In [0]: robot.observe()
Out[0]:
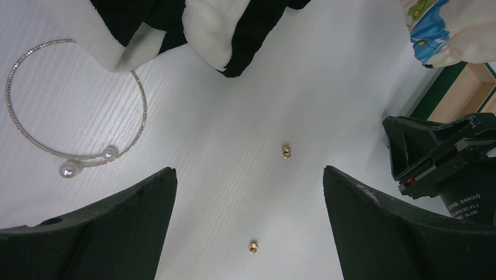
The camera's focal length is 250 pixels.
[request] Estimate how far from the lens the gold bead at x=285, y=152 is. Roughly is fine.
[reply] About 285 mm
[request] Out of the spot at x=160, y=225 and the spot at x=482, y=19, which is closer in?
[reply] The spot at x=160, y=225
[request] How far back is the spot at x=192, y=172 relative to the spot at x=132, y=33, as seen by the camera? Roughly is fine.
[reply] About 77 mm
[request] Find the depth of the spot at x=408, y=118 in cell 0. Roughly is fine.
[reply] About 281 mm
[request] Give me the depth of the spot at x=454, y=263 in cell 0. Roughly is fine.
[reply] About 55 mm
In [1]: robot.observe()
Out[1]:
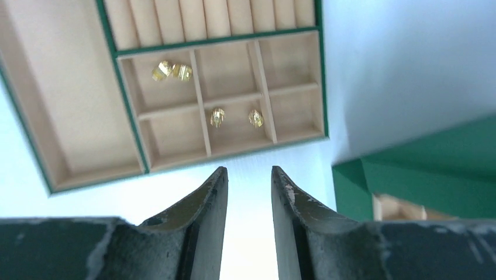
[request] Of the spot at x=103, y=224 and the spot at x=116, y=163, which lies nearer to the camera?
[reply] The spot at x=103, y=224
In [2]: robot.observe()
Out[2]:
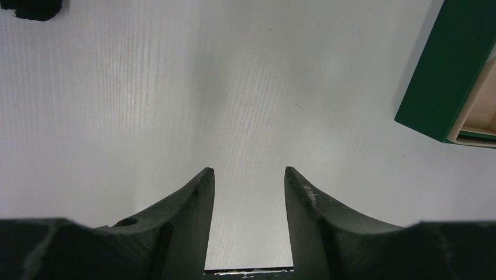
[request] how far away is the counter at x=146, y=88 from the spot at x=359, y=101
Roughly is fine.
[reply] About 197 mm
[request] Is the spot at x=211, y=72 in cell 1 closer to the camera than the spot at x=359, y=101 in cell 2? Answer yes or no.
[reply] Yes
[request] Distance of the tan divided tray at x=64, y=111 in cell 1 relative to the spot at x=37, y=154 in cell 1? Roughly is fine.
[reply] About 34 mm
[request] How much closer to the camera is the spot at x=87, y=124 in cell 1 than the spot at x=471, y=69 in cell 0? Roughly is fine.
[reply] 141 mm
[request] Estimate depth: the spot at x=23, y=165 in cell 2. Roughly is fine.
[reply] About 202 mm
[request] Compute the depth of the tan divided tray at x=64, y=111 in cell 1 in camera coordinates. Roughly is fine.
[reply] About 181 mm
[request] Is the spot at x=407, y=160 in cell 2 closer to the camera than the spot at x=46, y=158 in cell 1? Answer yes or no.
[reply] No
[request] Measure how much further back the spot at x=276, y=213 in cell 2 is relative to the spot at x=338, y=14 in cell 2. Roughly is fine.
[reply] About 74 mm
